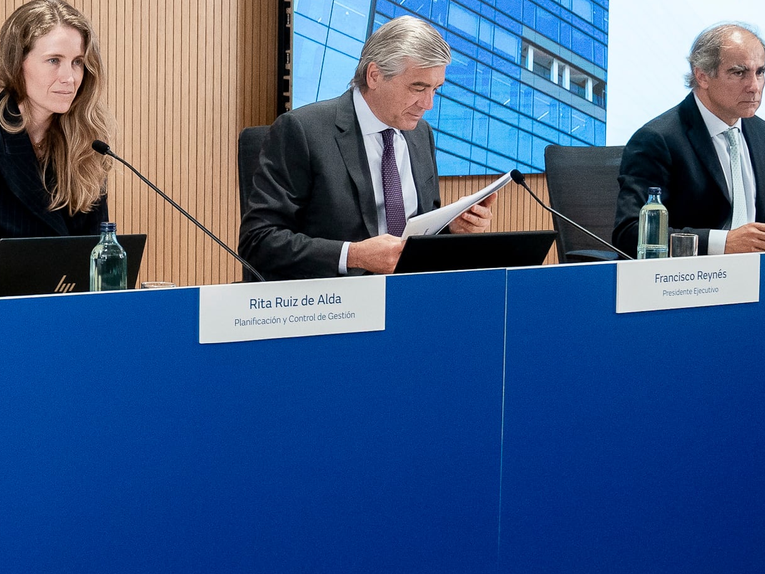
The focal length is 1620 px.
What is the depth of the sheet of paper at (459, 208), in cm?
321.7
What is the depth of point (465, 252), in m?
2.734
